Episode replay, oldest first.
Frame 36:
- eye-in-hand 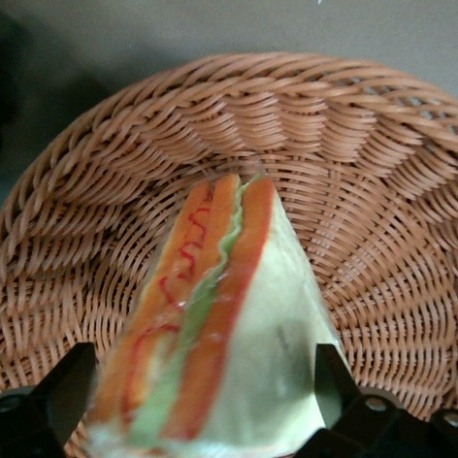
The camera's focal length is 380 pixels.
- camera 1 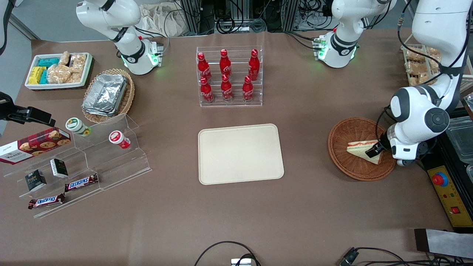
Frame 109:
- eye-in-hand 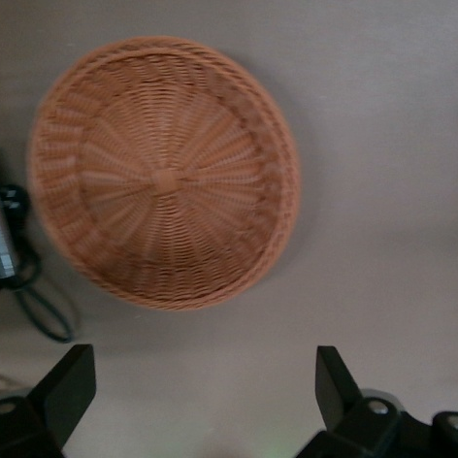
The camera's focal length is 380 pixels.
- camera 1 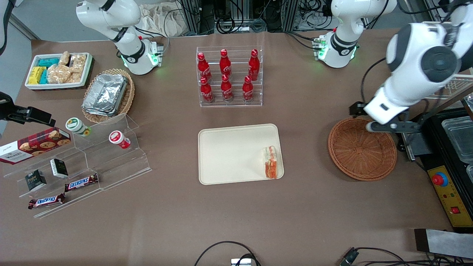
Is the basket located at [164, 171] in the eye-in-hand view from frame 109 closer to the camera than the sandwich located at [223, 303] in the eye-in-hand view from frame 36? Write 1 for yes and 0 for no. 0
